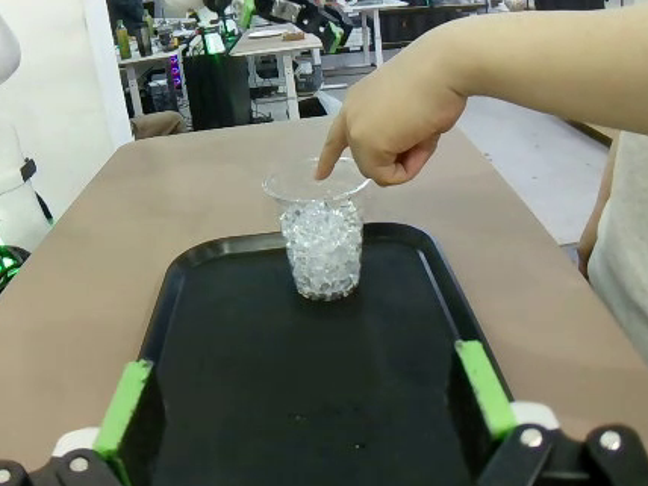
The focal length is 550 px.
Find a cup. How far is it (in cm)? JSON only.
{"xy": [320, 220], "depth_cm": 42.1}
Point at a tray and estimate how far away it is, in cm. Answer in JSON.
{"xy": [311, 424], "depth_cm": 32.8}
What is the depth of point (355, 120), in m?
0.369
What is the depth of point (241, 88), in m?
3.586
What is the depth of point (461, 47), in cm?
30.8
